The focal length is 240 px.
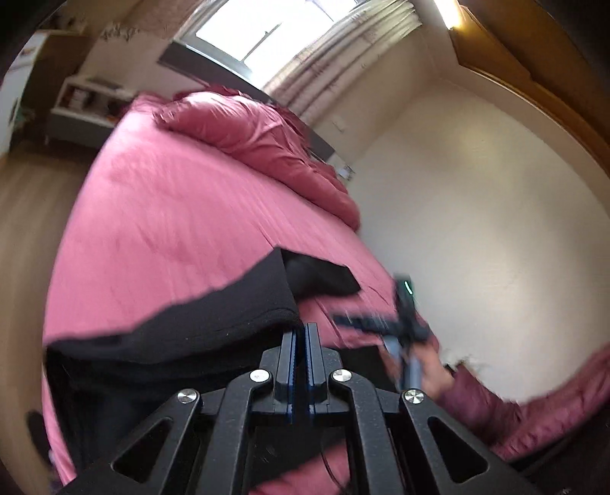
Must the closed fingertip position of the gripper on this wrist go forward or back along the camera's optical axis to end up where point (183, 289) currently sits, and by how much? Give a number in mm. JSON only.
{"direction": "forward", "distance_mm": 201}

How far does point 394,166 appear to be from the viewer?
236.1 cm

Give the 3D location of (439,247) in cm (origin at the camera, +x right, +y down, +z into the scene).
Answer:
(132.5, -16.3, 194.0)

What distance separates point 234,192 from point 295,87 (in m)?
1.47

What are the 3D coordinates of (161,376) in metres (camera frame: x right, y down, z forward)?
(-0.123, 0.101, 0.167)

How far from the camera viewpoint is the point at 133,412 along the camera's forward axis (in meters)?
0.15

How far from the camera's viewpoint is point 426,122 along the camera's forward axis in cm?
210.7

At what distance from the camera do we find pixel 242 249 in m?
0.53

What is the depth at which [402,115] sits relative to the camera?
2.31 metres

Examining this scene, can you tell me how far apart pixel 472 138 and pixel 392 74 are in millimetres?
1127

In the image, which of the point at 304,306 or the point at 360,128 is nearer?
the point at 304,306

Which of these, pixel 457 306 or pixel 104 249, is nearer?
pixel 104 249

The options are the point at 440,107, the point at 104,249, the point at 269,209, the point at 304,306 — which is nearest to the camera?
the point at 104,249

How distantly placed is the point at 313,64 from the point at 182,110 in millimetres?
1307

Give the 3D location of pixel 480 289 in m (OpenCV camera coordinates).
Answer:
(1.608, 0.225, 1.623)

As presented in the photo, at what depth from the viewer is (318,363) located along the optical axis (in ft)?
0.27

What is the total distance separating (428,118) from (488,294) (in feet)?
6.83

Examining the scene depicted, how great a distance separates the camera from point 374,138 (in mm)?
2516

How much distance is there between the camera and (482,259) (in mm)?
1651

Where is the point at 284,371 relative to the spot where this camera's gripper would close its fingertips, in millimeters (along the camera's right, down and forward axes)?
(-5, 2, -56)

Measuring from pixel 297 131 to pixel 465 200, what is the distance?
1.71 m

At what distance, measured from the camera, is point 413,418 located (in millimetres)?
50

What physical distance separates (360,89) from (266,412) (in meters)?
2.67

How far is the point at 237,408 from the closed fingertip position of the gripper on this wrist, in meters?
0.08

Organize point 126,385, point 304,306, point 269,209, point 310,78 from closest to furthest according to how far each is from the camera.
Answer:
1. point 126,385
2. point 304,306
3. point 269,209
4. point 310,78

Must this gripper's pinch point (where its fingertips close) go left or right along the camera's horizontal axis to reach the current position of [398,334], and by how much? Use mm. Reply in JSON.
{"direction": "right", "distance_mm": 158}

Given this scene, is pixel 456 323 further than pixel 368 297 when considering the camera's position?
Yes
